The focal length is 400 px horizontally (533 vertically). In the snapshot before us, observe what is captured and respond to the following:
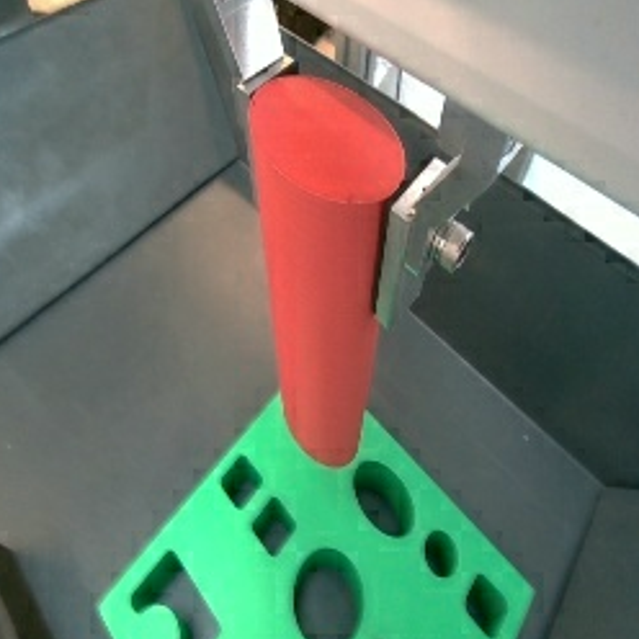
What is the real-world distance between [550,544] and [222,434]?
317mm

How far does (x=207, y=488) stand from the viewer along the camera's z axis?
32.6cm

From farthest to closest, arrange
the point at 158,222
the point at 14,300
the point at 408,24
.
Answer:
the point at 158,222, the point at 14,300, the point at 408,24

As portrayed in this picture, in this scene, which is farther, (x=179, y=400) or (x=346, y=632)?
(x=179, y=400)

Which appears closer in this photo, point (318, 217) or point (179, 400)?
point (318, 217)

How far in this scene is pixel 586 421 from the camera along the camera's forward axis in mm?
380

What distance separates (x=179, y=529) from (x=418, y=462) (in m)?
0.226

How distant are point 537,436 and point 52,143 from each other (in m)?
0.576

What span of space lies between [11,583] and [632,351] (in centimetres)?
50.6

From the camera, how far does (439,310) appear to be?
0.451m

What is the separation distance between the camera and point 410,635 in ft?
0.939

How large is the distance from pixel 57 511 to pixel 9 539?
4.0cm

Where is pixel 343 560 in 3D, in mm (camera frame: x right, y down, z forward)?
(19, 143, 316)

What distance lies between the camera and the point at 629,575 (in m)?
0.317

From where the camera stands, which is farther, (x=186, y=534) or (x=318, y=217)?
(x=186, y=534)

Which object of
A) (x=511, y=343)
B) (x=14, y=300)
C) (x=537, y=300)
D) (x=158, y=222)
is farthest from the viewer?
(x=158, y=222)

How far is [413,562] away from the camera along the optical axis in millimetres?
309

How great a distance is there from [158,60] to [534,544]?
581mm

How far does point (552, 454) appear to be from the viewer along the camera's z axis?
1.341ft

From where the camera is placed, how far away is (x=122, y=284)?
1.569 feet

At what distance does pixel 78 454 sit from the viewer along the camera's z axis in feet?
1.252

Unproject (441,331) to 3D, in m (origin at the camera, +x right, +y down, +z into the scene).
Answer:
(0.139, 0.010, 0.462)

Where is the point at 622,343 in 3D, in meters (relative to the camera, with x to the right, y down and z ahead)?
(0.244, 0.015, 0.326)
